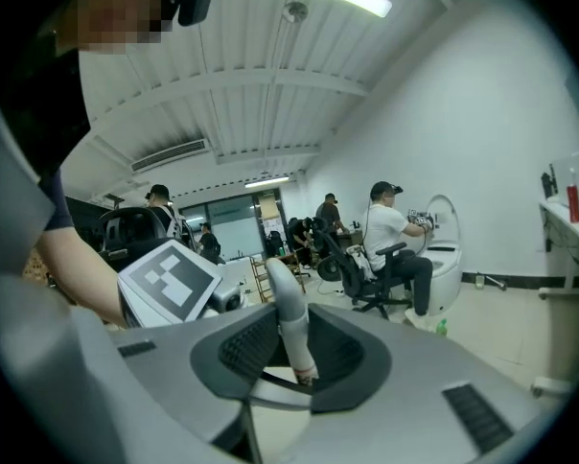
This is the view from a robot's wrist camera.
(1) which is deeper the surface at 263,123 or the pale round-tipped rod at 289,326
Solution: The surface at 263,123
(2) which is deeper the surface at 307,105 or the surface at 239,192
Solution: The surface at 239,192
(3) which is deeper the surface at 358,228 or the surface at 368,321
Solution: The surface at 358,228
